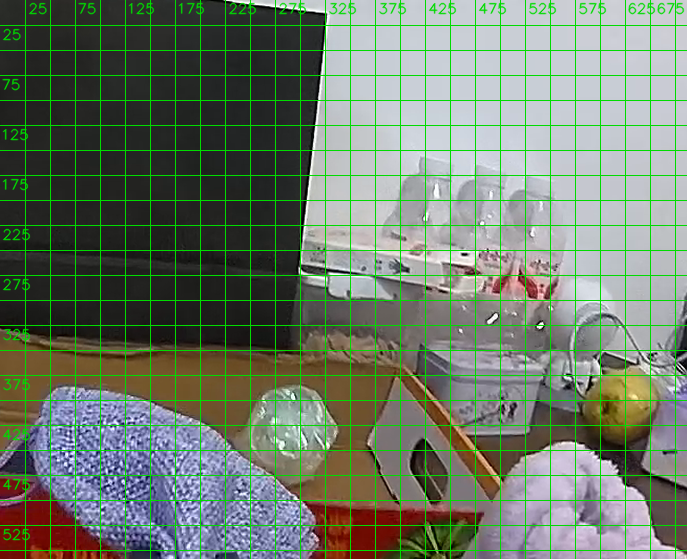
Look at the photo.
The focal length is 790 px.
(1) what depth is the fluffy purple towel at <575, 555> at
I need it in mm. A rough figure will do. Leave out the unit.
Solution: 191
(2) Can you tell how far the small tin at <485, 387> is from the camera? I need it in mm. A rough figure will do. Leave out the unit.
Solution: 676
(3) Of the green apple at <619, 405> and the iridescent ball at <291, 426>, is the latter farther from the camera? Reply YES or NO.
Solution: NO
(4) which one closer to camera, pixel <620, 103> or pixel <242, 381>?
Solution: pixel <242, 381>
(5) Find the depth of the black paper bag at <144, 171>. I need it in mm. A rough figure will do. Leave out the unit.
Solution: 558
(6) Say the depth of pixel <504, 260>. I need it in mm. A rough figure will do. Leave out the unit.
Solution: 759
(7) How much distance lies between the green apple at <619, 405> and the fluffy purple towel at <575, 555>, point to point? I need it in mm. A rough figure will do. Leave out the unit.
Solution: 540
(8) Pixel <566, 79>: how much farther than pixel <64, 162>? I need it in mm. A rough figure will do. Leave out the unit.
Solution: 265
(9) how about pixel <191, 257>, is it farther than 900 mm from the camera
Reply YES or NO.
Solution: NO
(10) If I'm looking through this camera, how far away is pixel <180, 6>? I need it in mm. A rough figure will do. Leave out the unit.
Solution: 545
